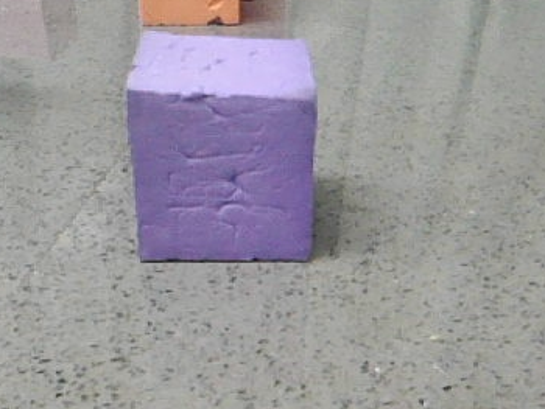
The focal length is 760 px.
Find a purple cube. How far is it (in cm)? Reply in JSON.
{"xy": [220, 104], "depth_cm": 23.3}
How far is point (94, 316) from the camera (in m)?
0.235
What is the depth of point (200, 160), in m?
0.242
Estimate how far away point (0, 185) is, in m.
0.304
